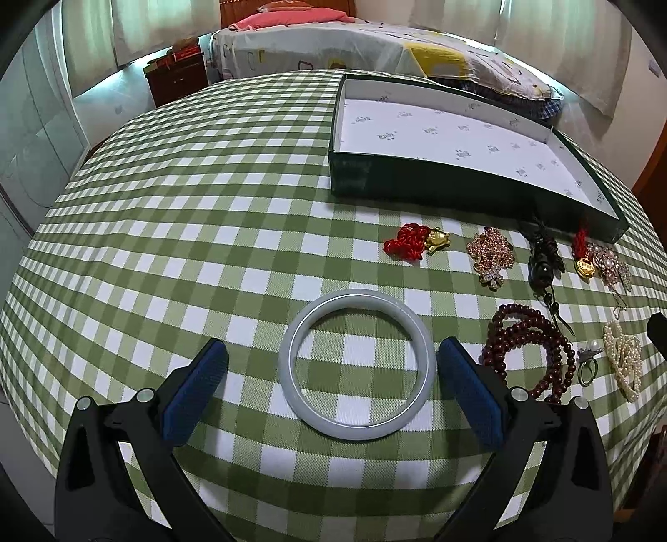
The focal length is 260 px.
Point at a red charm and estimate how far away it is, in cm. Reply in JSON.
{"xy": [408, 245], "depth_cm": 13.7}
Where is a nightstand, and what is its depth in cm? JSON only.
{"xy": [172, 79], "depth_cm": 121.9}
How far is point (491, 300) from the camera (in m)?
0.128
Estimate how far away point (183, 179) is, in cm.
18.8
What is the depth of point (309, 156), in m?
0.199
